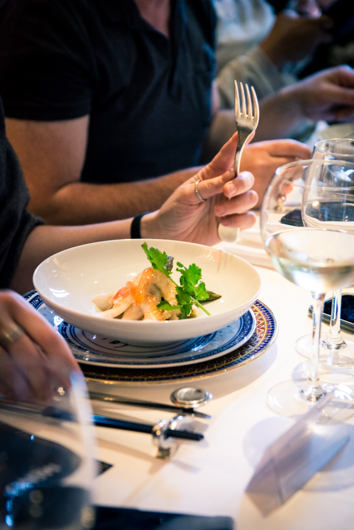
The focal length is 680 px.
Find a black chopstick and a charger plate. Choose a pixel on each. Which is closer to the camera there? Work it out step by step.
Black chopstick: pixel (142, 427), depth ≈ 59.2 cm
Charger plate: pixel (176, 366), depth ≈ 69.4 cm
Comparison: 59.2 < 69.4
Closer to the camera: black chopstick
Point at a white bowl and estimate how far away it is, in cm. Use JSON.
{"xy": [122, 266], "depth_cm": 90.4}
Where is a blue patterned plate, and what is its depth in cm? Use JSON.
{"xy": [147, 354], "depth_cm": 71.1}
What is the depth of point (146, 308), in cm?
74.8
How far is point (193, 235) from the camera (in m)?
1.12
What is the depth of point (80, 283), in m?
0.85
